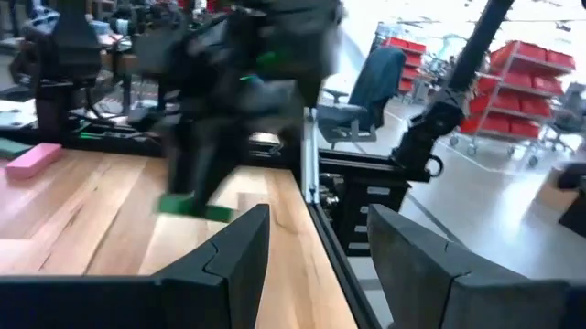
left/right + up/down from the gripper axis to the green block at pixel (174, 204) Shift 11.1 centimeters to the left and 5.7 centimeters down.
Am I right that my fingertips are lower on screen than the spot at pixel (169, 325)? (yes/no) No.
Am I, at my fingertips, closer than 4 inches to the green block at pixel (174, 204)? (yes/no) No.
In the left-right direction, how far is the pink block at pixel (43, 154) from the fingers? Should be 33.3 centimeters to the left.
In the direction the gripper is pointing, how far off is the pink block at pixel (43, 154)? Still 26.1 centimeters.
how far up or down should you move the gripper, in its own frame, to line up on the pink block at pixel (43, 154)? For the arm to point straight at the pink block at pixel (43, 154), its up/down shift in the gripper frame is 5.8 centimeters down.
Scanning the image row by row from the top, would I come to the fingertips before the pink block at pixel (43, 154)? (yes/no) No.
